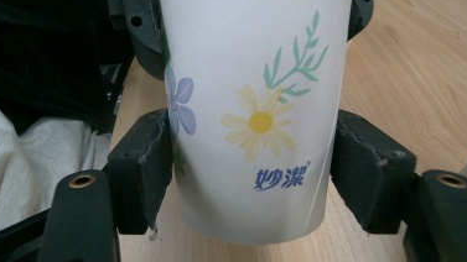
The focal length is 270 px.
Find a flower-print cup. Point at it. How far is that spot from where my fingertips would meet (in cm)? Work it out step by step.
Where the fingertips would meet: at (247, 129), depth ≈ 11.2 cm
Flower-print cup: at (257, 17), depth ≈ 6.5 cm
Forward = object depth − fingertip depth = 6.5 − 11.2 = -4.7 cm
Right of the fingertips ≈ -0.1 cm
Down from the fingertips ≈ -3.0 cm
Distance = √(forward² + right² + down²) = √((-4.7)² + (-0.1)² + (-3.0)²) = 5.6 cm
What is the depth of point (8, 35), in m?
0.318
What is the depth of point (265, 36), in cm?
6.7
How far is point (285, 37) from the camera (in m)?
0.067
